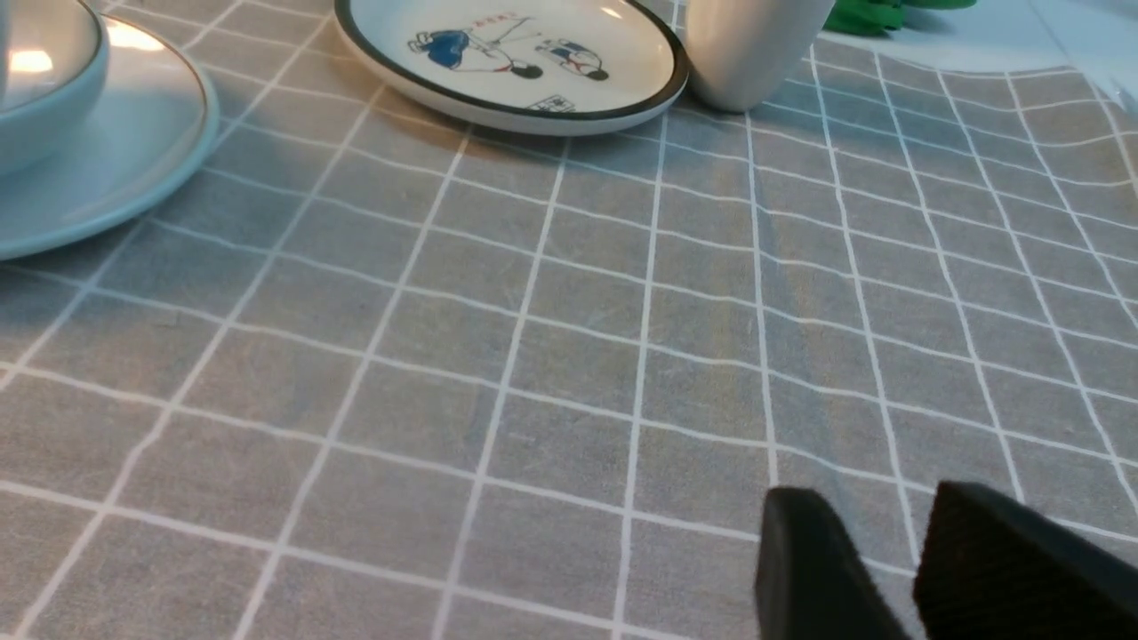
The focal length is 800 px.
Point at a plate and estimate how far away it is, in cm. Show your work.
Location: (547, 68)
Endpoints: (369, 68), (688, 68)
Span in pixels = 688 - 369 = 319 px
Physical span ≈ 17.6 cm
Depth = focal length · physical span / span in pixels = 800 · 17.6 / 319 = 44.1 cm
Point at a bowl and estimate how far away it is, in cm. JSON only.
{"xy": [57, 32], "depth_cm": 29.6}
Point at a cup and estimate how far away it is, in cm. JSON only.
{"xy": [752, 36], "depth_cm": 43.3}
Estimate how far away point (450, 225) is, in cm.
34.7
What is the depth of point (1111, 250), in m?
0.460
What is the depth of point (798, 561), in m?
0.091
